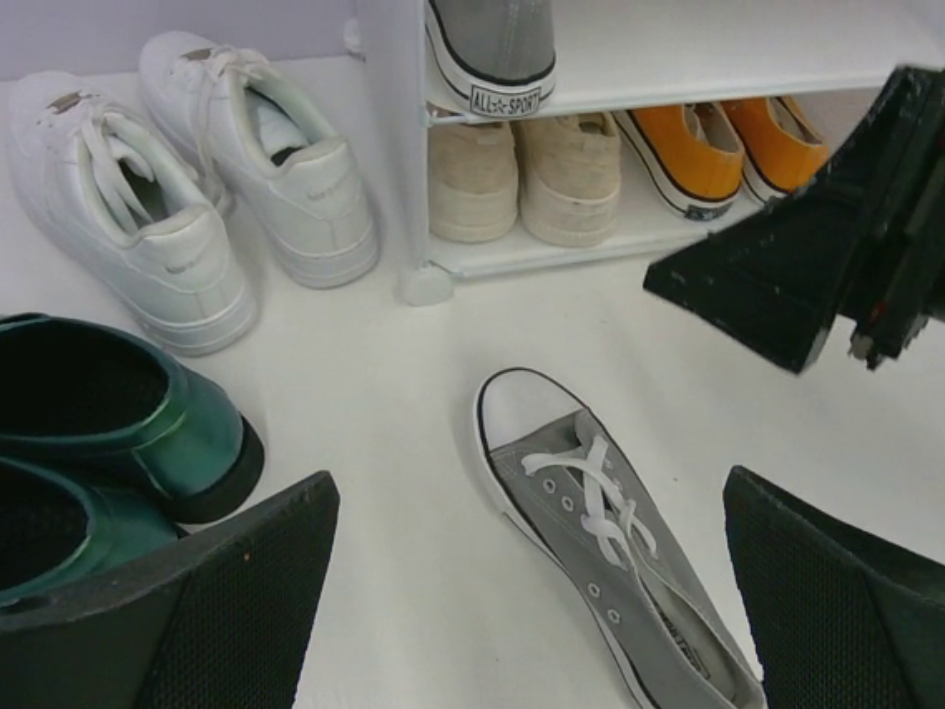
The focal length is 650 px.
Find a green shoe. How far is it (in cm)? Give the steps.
Pixel: (85, 397)
Endpoints: (98, 472), (145, 344)
Size in the image = sqrt((145 - 98)^2 + (472 - 344)^2) = 136 px
True size ≈ 7.0 cm
Depth = focal length * true size / size in the image = 650 * 7.0 / 136 = 33.5 cm
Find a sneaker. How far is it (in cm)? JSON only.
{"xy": [221, 103], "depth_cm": 43.2}
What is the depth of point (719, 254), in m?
0.247
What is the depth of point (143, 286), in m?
0.389
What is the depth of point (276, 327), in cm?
46.8
